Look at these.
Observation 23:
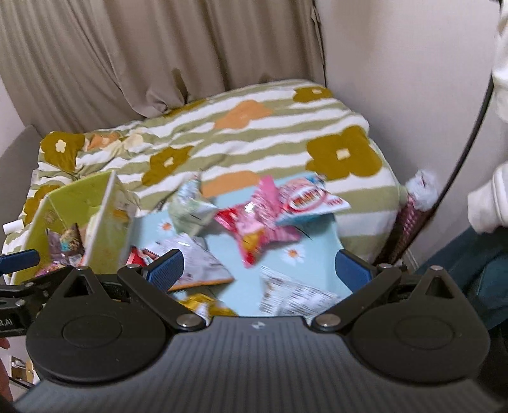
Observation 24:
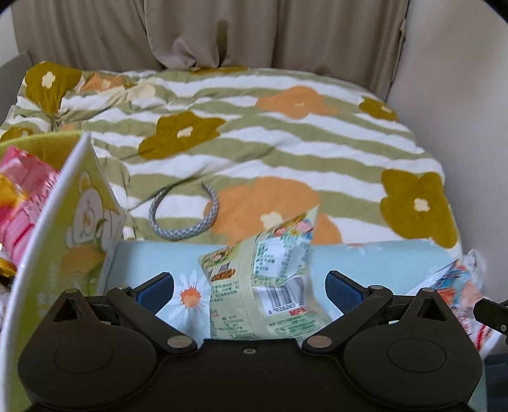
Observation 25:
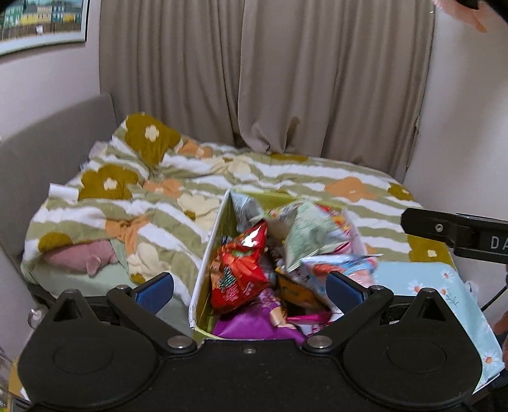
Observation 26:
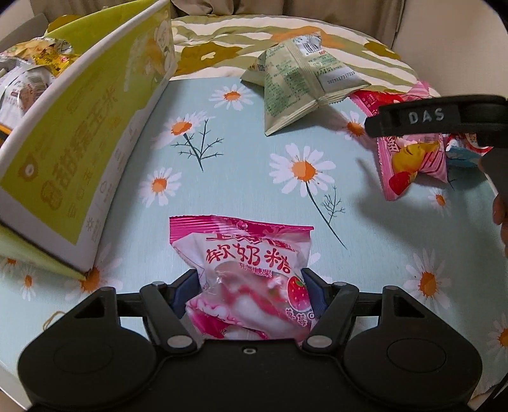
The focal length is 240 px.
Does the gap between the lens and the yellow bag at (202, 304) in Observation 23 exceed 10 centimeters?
Yes
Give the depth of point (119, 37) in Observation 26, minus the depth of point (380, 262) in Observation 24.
-11.8 centimeters
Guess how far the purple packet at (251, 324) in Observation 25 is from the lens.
About 27.7 centimeters
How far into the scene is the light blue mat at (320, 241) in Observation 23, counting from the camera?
About 38.3 centimeters
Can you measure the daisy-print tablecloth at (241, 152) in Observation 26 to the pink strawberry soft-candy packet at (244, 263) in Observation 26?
About 11.6 centimeters
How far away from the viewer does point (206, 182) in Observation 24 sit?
About 53.2 centimeters
